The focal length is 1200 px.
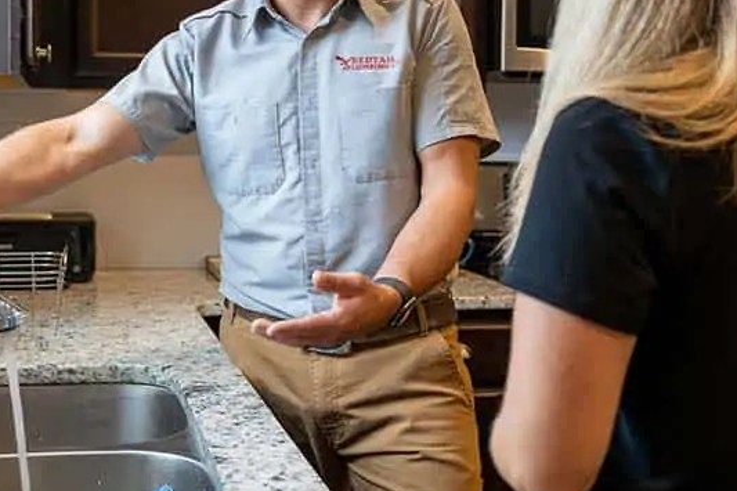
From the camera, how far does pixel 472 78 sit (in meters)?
1.94

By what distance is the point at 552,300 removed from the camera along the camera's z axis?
100cm

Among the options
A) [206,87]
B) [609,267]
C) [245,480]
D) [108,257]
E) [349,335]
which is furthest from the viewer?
[108,257]

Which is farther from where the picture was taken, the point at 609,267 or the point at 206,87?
the point at 206,87

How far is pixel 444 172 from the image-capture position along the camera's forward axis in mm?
1889

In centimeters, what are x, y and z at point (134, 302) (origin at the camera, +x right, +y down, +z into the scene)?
(-50, 12, 255)

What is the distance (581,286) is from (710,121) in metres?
0.17

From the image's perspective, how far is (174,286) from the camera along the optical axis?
9.24 ft

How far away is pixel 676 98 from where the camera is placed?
101 centimetres

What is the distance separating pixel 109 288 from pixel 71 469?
1.20 meters

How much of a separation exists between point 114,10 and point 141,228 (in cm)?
68

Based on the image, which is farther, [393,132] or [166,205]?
[166,205]

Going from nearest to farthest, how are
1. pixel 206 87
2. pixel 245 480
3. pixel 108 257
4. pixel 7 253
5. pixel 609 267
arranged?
1. pixel 609 267
2. pixel 245 480
3. pixel 206 87
4. pixel 7 253
5. pixel 108 257

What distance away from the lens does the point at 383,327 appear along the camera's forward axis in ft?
5.96

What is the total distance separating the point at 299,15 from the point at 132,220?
4.28 ft

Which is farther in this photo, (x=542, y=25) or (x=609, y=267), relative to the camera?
(x=542, y=25)

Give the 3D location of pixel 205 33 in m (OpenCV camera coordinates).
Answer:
(-0.27, -0.35, 1.99)

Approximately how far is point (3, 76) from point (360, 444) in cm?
110

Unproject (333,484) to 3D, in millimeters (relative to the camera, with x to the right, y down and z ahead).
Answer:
(-56, 375, 1917)

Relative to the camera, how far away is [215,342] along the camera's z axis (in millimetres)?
2029

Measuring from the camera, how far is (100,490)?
5.23ft

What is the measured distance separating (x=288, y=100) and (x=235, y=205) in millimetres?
197

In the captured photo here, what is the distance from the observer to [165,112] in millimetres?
2017
